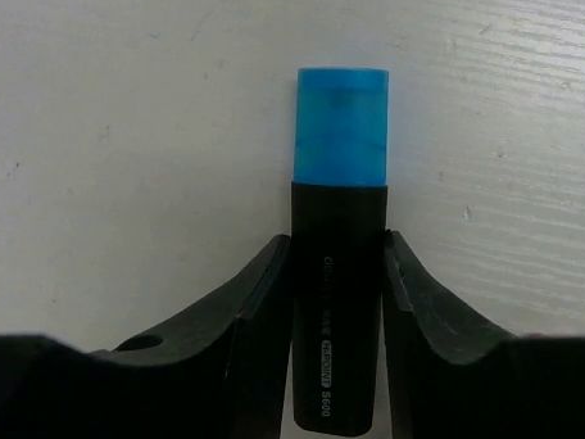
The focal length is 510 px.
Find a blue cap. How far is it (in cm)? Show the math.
Location: (343, 123)
Edge pixels: (339, 186), (344, 68)
Size in the image = √((344 - 339)² + (186 - 68)²) = 118 px
Actual size ≈ 3.1 cm
Distance from the camera = focal length × actual size / size in the image = 510 × 3.1 / 118 = 13.4 cm
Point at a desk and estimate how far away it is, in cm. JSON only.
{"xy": [561, 21], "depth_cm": 14.4}
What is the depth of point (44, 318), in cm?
16.8
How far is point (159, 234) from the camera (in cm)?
16.2
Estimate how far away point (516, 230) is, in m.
0.15
